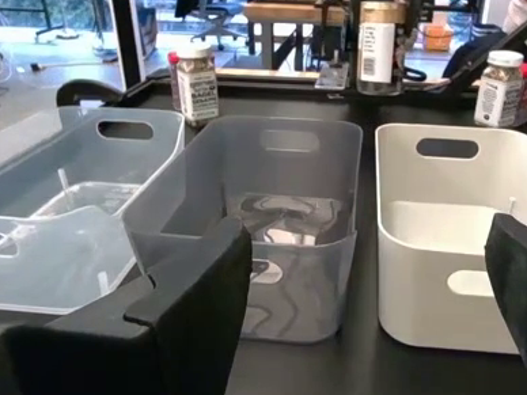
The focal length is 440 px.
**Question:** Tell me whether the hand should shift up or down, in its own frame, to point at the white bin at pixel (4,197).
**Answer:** Down.

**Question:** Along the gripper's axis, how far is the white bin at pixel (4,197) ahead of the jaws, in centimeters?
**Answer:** Approximately 28.7 cm.

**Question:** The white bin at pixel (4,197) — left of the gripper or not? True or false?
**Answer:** True.

